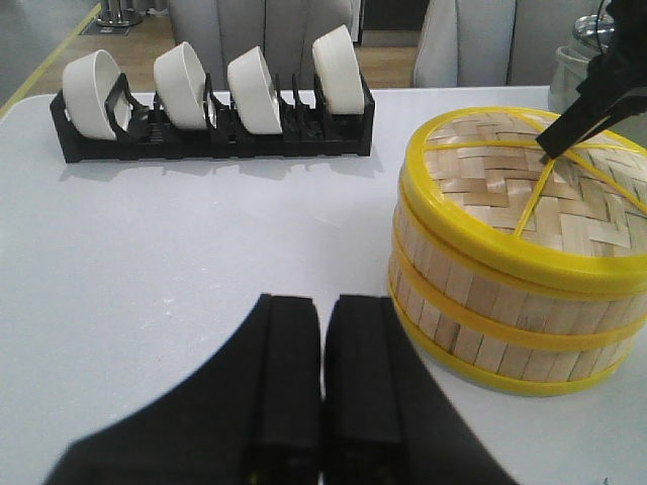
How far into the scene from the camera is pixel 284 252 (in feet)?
1.718

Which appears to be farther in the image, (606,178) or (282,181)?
(282,181)

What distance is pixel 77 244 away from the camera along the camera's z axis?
52.0 centimetres

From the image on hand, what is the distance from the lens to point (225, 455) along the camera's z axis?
0.064 m

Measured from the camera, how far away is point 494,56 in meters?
1.043

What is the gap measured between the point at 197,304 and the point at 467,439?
0.411 m

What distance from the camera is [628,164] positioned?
381 millimetres

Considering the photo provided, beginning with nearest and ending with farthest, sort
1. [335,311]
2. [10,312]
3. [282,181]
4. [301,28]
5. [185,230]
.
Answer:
[335,311] → [10,312] → [185,230] → [282,181] → [301,28]

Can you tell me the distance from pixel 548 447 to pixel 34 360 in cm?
40.1

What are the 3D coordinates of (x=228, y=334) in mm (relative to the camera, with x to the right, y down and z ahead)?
(-82, 99, 430)

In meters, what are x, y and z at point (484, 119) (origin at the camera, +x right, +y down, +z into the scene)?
(0.140, -0.088, 0.434)

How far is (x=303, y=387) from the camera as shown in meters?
0.083

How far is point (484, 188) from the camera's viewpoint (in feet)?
1.169

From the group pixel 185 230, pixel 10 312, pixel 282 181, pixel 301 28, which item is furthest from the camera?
pixel 301 28

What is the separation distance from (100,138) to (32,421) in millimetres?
380

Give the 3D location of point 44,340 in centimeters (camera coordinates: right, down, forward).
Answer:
(-23.5, 10.1, 42.0)

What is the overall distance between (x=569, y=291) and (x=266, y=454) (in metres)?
0.299

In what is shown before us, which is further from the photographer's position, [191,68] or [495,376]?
[191,68]

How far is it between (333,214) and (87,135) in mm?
330

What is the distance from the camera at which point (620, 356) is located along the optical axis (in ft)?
1.285

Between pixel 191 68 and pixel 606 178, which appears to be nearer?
pixel 606 178

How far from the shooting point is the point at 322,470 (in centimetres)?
7.8

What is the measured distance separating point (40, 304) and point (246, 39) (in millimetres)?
932
